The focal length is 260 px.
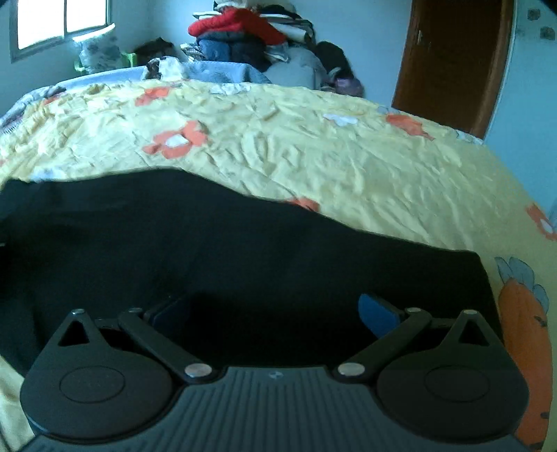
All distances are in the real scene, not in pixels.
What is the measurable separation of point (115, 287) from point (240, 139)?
247mm

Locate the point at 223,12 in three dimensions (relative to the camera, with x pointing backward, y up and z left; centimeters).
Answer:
(-141.4, 167.3, 39.3)

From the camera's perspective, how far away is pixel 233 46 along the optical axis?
4.554 feet

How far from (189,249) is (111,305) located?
70 millimetres

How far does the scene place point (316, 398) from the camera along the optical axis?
47 mm

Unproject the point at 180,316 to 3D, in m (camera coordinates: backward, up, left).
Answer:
(-0.109, -0.038, 0.043)

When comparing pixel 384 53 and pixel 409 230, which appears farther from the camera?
pixel 384 53

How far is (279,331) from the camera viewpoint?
0.469ft

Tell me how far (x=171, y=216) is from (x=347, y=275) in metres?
0.137

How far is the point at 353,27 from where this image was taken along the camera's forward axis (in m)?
1.626

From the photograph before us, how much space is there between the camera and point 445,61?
1.494 metres

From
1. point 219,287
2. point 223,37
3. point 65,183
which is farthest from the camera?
point 223,37

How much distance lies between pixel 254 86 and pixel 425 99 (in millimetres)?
2009

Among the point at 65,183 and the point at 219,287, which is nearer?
the point at 219,287

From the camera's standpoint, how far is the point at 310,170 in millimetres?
280

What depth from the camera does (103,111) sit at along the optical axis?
1.419 feet

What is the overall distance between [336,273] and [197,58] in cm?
182.5

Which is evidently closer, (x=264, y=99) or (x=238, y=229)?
(x=238, y=229)

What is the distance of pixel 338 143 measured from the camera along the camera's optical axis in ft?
1.105

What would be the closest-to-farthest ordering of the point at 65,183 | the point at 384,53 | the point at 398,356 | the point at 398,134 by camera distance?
the point at 398,356
the point at 65,183
the point at 398,134
the point at 384,53

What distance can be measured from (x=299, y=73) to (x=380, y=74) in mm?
842

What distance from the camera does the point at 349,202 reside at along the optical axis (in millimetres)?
240

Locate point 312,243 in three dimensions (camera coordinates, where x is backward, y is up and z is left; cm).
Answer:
(-18.2, -0.7, -2.6)
